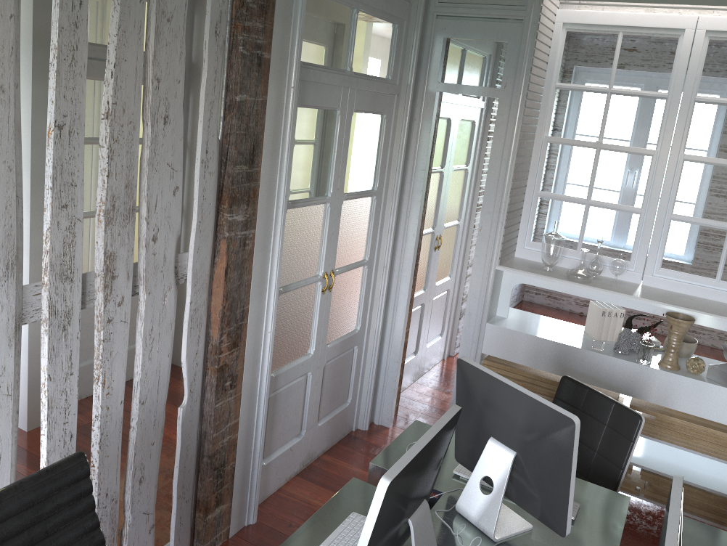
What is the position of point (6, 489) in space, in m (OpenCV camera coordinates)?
(-0.85, 0.51, 1.57)

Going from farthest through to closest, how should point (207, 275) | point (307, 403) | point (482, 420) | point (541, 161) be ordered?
1. point (541, 161)
2. point (307, 403)
3. point (207, 275)
4. point (482, 420)

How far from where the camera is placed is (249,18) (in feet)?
7.59

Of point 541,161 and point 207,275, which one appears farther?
point 541,161

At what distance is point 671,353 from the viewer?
133 inches

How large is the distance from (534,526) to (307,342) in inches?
61.5

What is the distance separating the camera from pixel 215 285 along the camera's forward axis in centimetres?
257

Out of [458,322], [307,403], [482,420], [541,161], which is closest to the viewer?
[482,420]

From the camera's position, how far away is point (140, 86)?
2.01m

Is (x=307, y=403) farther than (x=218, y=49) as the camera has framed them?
Yes

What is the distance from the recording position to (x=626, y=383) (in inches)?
136

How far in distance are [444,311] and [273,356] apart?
7.83ft

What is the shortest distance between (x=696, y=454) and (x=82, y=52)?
3.67m

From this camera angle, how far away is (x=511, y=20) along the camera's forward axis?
3396mm

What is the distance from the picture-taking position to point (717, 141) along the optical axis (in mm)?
3349

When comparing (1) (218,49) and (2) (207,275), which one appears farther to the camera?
(2) (207,275)

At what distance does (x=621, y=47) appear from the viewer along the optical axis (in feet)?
11.4

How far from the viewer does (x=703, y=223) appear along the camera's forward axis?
3431 millimetres

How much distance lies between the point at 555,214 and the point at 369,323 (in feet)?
4.24

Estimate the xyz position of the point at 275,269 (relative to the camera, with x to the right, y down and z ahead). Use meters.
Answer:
(-0.39, -0.02, 2.82)

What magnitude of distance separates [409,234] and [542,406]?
6.79 feet

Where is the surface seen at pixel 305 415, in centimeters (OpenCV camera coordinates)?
(-32, 77, 353)

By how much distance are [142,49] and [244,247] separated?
35.2 inches
